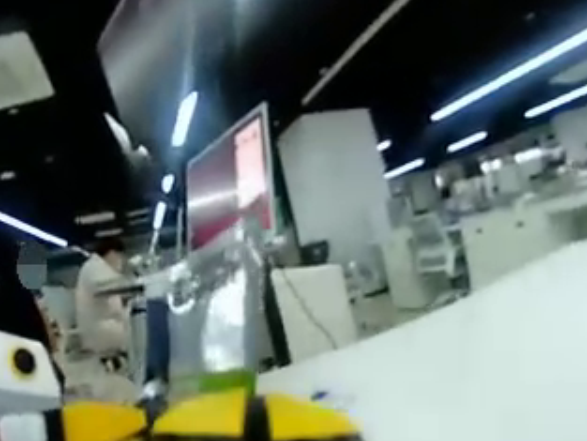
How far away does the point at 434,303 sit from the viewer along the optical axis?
3.444m

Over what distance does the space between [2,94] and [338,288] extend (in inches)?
112.46

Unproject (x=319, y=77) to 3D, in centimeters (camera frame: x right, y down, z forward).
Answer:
(31.5, -160.1, 422.9)

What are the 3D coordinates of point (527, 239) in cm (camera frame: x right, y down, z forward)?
(157.9, 12.2, 230.5)

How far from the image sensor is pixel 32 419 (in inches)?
6.37

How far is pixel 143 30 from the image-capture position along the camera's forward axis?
2.612 feet

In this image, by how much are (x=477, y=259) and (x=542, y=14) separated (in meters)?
2.794

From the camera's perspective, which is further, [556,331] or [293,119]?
[293,119]

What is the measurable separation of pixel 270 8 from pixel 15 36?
190.8 cm

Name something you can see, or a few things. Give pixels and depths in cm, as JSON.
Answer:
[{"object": "monitor", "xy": [231, 182], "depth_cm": 77.3}]

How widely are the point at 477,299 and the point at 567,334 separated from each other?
303mm

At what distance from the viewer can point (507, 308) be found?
0.530m

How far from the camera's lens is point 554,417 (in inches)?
8.55

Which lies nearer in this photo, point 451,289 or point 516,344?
point 516,344

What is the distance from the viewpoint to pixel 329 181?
4.911 metres

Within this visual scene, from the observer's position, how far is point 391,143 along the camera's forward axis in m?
5.570

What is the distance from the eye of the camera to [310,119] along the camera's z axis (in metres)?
5.050

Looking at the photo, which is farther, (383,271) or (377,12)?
(383,271)
